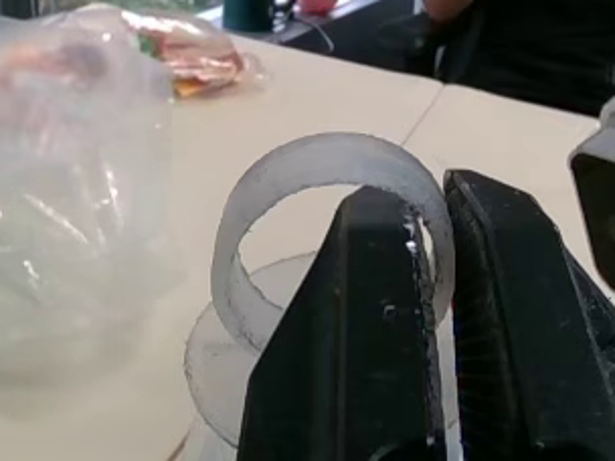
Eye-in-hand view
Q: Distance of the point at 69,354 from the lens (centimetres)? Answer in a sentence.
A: The point at 69,354 appears at a camera distance of 38.5 cm.
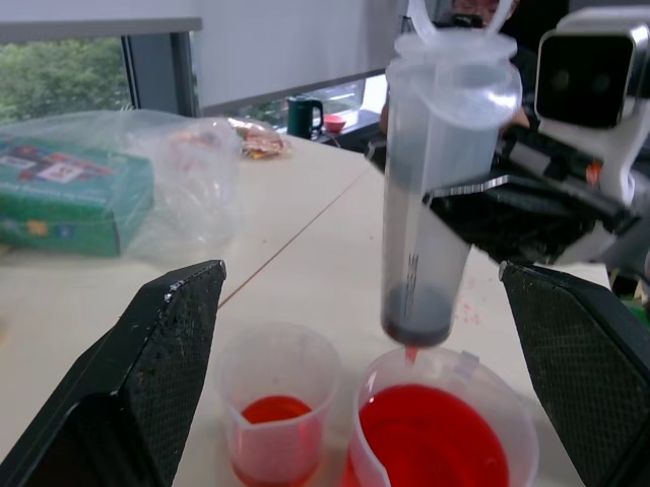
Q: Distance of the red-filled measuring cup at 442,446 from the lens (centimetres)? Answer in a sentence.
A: The red-filled measuring cup at 442,446 appears at a camera distance of 24.3 cm.
